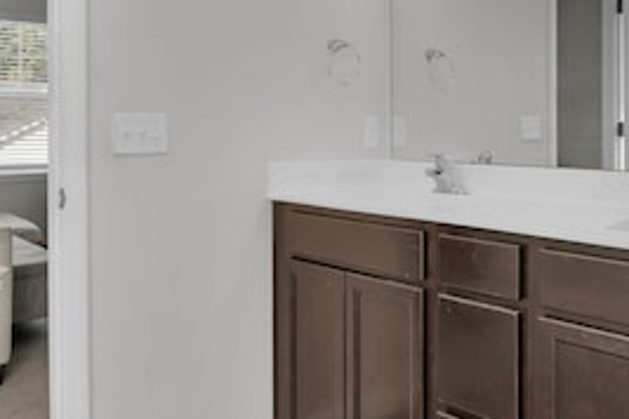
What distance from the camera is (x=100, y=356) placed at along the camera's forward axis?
2.14 meters

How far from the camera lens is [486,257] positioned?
68.1 inches

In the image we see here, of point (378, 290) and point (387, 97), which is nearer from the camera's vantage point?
point (378, 290)

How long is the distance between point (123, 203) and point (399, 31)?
1.24 meters

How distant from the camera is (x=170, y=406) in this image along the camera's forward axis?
7.54 feet

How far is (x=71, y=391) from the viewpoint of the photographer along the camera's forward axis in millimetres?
2096

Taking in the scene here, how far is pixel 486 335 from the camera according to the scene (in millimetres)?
1750

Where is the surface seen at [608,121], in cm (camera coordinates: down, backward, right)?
(-26, -195, 88)

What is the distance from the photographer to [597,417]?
1513 millimetres

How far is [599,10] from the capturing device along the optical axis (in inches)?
77.5

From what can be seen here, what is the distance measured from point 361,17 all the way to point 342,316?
1.15 m

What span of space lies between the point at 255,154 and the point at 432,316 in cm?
86

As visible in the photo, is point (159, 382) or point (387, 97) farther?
point (387, 97)

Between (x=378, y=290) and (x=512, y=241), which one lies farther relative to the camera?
(x=378, y=290)

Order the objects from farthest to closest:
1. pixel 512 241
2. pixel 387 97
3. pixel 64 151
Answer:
1. pixel 387 97
2. pixel 64 151
3. pixel 512 241

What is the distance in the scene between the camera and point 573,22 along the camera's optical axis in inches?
80.6

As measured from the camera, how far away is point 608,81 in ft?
6.42

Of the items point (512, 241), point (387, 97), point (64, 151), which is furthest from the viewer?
point (387, 97)

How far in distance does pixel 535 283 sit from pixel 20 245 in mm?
3451

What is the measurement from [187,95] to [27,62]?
479cm

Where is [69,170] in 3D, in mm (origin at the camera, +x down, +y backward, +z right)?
(-120, -2011, -674)

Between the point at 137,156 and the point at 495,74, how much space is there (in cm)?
122

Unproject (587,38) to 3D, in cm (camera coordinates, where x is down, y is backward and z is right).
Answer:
(-53, -202, 85)
